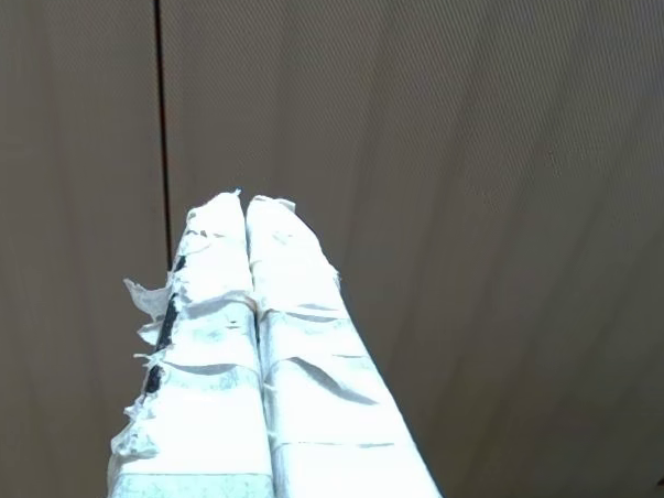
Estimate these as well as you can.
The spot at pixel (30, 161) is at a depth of sixteen inches.
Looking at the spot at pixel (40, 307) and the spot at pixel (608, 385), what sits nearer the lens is the spot at pixel (40, 307).
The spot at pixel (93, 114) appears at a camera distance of sixteen inches.
